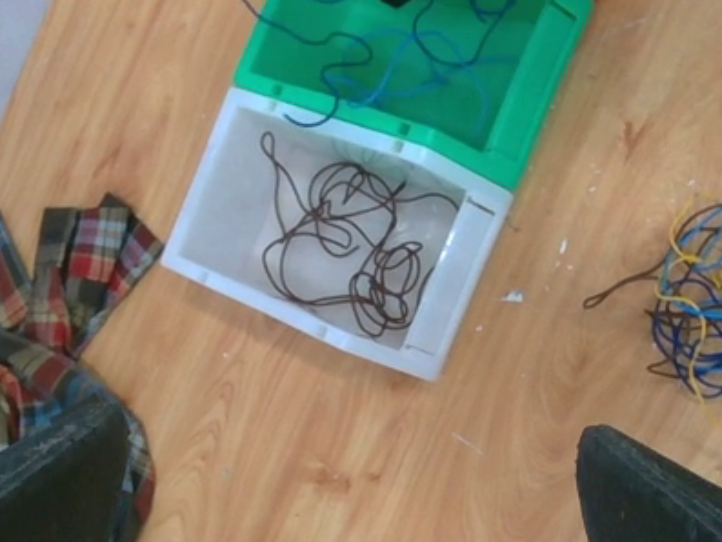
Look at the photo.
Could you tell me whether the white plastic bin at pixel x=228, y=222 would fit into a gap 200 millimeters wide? yes
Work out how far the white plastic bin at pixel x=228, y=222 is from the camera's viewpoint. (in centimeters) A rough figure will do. 52 centimeters
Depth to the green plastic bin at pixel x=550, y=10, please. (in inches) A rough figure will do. 18 inches
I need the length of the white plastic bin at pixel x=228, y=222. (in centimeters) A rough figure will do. 18 centimeters
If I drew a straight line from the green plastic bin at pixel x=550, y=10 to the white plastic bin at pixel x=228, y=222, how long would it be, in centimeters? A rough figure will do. 24 centimeters
